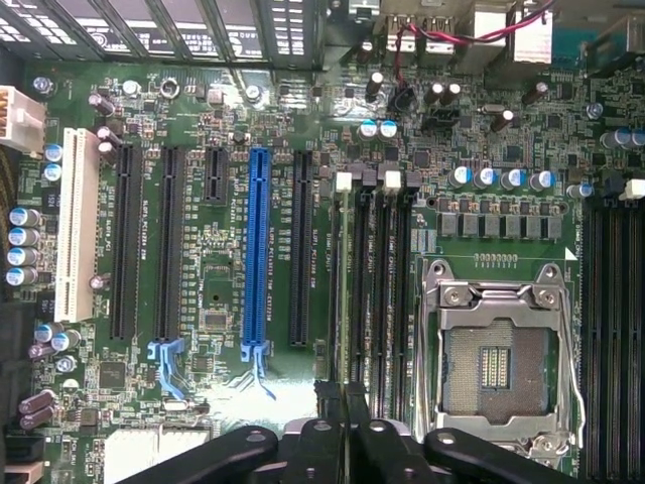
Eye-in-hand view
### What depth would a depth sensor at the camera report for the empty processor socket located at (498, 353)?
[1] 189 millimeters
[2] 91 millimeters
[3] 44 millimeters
[1]

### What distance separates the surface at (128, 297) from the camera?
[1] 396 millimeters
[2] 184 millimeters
[2]

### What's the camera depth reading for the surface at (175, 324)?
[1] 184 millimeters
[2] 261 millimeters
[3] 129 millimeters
[1]

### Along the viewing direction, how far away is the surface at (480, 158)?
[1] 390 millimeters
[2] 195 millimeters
[2]

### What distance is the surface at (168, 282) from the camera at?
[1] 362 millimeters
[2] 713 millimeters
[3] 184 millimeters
[3]

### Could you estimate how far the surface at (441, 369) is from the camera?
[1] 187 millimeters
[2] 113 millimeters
[1]

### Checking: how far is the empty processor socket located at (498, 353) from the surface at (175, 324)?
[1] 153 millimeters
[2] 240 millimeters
[1]

